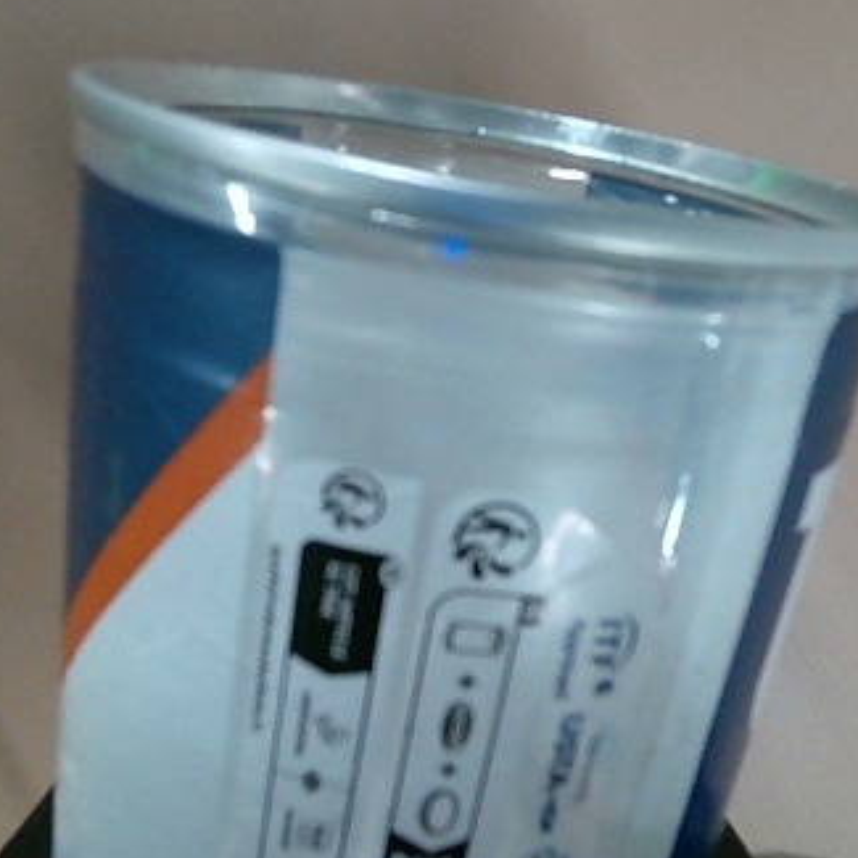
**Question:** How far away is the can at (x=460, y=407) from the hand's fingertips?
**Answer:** 10.0 cm

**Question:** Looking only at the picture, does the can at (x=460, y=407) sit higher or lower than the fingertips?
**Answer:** higher

